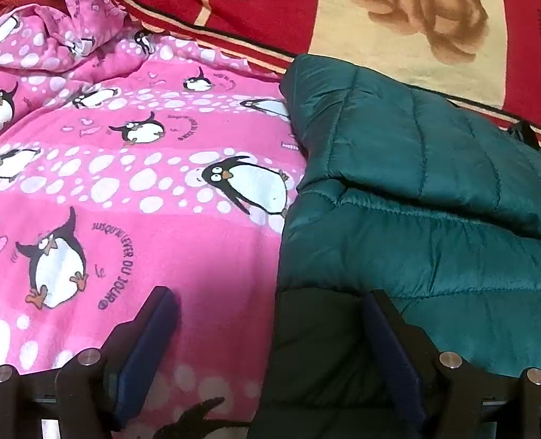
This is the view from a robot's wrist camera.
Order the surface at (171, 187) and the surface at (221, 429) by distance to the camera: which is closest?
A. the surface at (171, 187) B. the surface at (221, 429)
B
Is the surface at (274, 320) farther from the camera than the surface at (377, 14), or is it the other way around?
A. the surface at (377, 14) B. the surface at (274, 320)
A
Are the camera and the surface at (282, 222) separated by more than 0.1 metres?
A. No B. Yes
B
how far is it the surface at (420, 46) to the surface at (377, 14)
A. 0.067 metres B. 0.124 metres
A
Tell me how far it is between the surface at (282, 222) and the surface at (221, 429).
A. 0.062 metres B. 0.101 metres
B
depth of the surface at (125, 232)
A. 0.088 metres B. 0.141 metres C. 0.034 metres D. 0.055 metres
B
